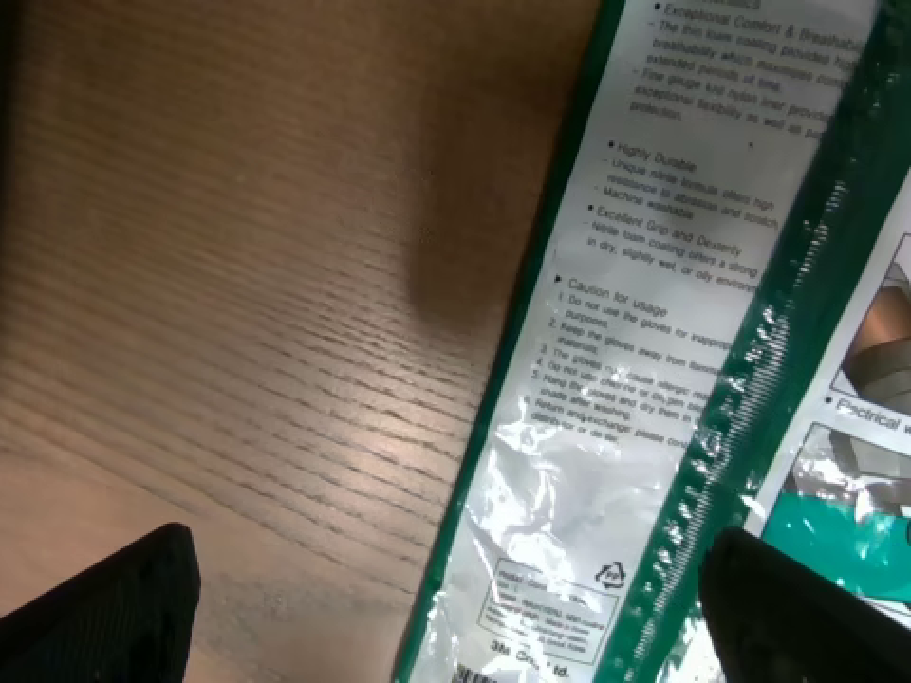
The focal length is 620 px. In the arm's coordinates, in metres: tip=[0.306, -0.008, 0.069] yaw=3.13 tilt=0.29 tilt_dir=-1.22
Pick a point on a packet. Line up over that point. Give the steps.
Packet: pixel (839, 437)
Spot straight below the gripper: (471, 409)
Gap right in the picture ~ 0.092 m
Gap up in the picture ~ 0.001 m
Picture right, in the arm's axes = (cos(yaw), sin(yaw)) = (cos(3.13), sin(3.13)) = (-1.000, 0.012)
Picture up, in the arm's axes = (-sin(yaw), cos(yaw)) = (-0.012, -1.000)
Move = gap right * picture right + gap up * picture up = 0.092 * (-1.000, 0.012) + 0.001 * (-0.012, -1.000) = (-0.092, 0.000) m
Target = tip + move = (0.306, -0.008) + (-0.092, 0.000) = (0.214, -0.008) m
Distance to move = sqrt((-0.092)**2 + 0.000**2) = 0.092 m
Lined up before the move (within 0.02 m)? 0.092 >= 0.02, so no
